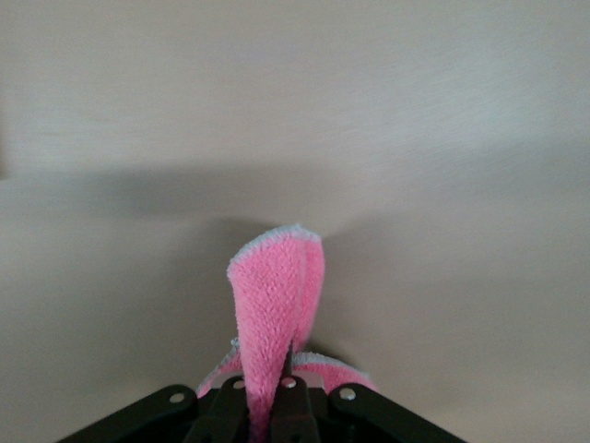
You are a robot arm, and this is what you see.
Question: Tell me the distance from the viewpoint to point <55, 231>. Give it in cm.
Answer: Looking through the camera, point <55, 231> is about 20.5 centimeters away.

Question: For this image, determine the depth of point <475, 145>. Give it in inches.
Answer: Relative to the camera, point <475, 145> sits at a depth of 7.7 inches.

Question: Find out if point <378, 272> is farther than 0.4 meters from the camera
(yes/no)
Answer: No.

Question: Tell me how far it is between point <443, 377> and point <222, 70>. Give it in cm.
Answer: The real-world distance between point <443, 377> and point <222, 70> is approximately 22.3 centimeters.

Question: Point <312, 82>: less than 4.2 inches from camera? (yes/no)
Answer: No.

